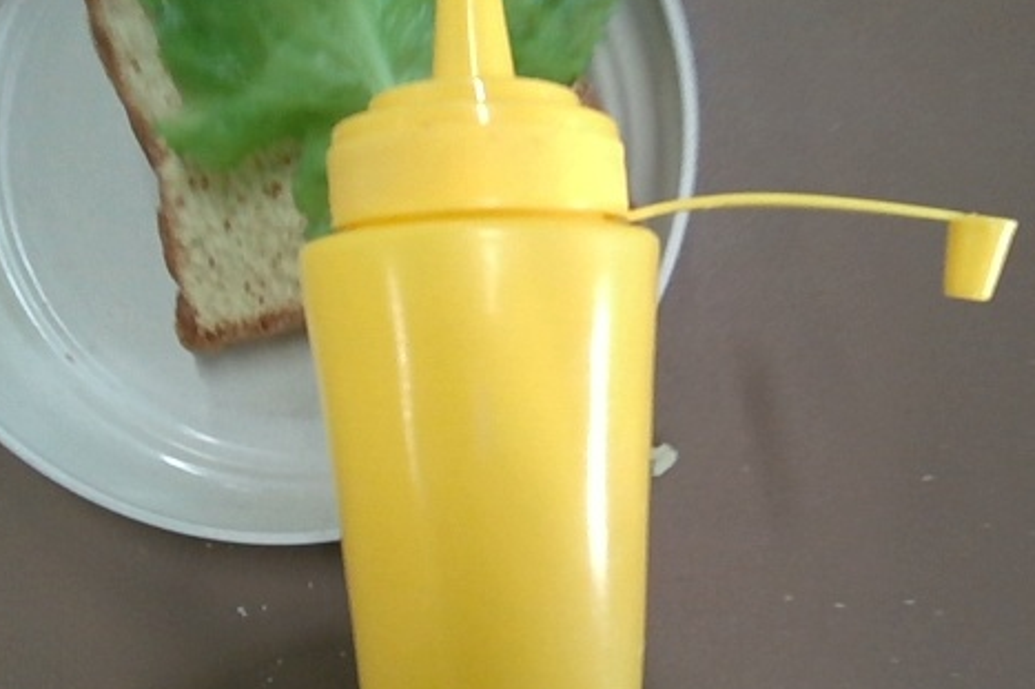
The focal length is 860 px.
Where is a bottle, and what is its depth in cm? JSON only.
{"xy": [482, 284], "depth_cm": 8.7}
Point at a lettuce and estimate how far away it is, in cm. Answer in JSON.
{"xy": [291, 7], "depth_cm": 17.4}
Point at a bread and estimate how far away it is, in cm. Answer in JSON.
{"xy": [231, 224], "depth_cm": 20.5}
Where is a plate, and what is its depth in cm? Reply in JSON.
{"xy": [9, 184], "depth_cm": 21.6}
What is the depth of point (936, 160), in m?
0.237
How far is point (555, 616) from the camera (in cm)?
9.8
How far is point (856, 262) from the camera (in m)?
0.236
